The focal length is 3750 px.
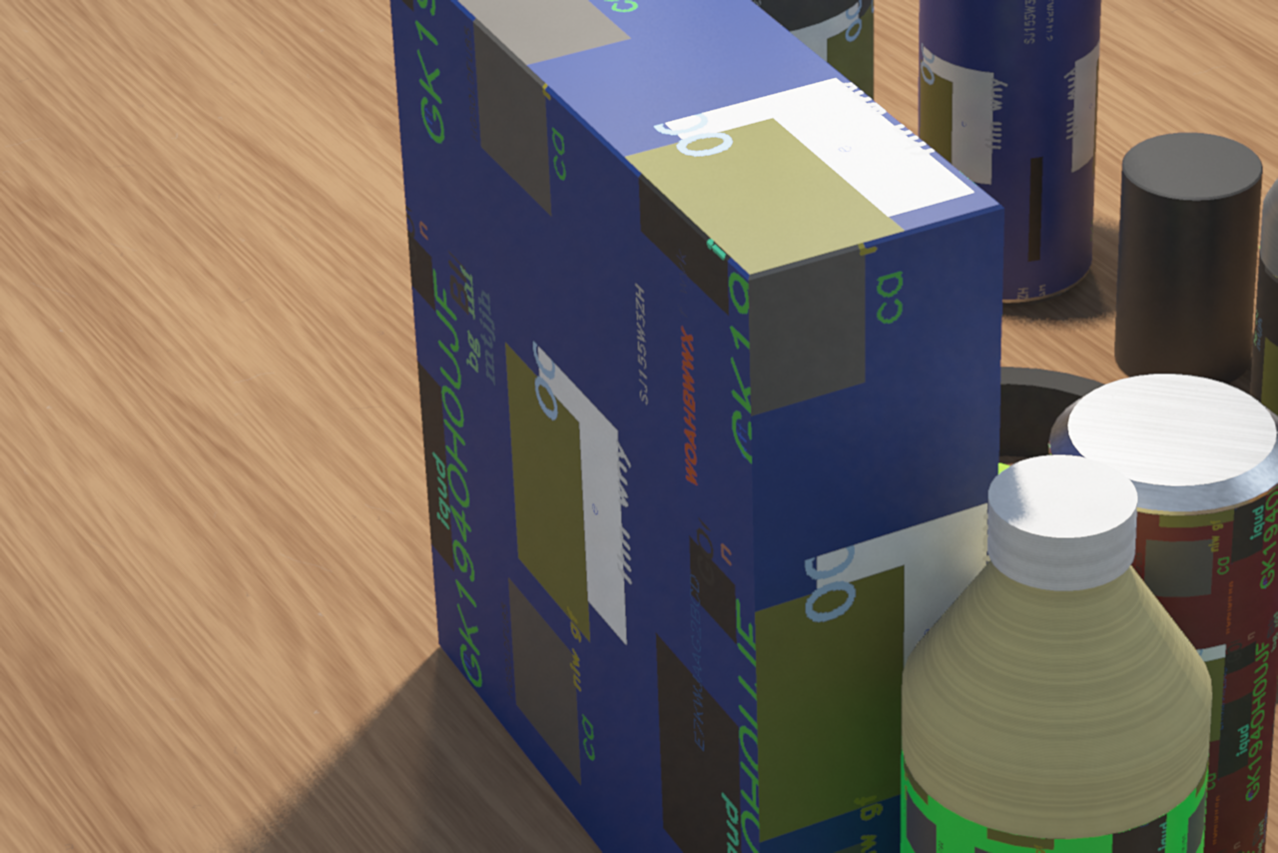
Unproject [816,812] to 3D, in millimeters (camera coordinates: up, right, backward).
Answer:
(-84, 39, -819)

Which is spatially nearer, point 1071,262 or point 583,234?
point 583,234

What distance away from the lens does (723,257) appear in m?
0.75

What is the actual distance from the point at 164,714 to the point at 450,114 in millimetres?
193

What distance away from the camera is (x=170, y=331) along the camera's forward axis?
1.13 metres

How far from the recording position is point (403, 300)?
44.92 inches

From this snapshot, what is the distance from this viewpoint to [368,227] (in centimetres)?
118.0

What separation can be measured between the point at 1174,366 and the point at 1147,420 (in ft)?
0.85

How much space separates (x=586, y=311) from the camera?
824 mm

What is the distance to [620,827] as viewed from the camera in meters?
0.90

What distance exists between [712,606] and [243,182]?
44.4 cm

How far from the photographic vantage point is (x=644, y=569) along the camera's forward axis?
0.83m

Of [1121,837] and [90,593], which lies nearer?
[1121,837]

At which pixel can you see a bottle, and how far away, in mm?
(1055,687), 758 mm

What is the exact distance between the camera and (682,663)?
829 mm

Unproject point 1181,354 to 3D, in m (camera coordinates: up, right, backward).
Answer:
(0.021, 0.155, -1.075)

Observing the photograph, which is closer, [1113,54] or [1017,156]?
[1017,156]

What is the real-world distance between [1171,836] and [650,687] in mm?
133
